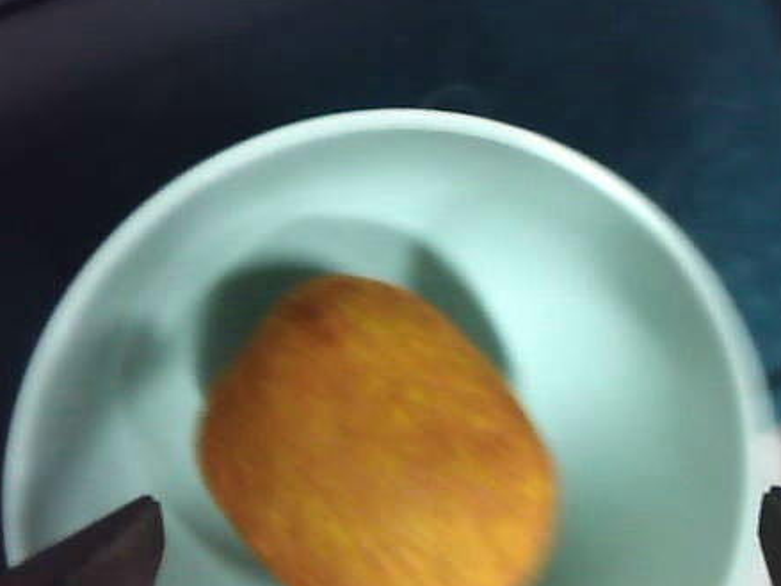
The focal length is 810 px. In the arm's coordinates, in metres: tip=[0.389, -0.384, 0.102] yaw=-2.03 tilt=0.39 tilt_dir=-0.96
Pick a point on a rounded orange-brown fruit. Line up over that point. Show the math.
Rounded orange-brown fruit: at (376, 462)
Where the gripper would land: (449, 486)
Gap right in the picture ≈ -0.012 m
Gap up in the picture ≈ 0.004 m
Picture right, in the arm's axes = (cos(yaw), sin(yaw)) = (cos(-2.03), sin(-2.03)) = (-0.443, -0.896)
Picture up, in the arm's axes = (-sin(yaw), cos(yaw)) = (0.896, -0.443)
Move = gap right × picture right + gap up × picture up = -0.012 × (-0.443, -0.896) + 0.004 × (0.896, -0.443) = (0.009, 0.009) m
Goal = tip + move = (0.389, -0.384) + (0.009, 0.009) = (0.398, -0.375) m
Distance to move = √(0.009² + 0.009²) = 0.013 m
Lined up to begin with (within 0.02 m)? 0.013 < 0.02, so yes
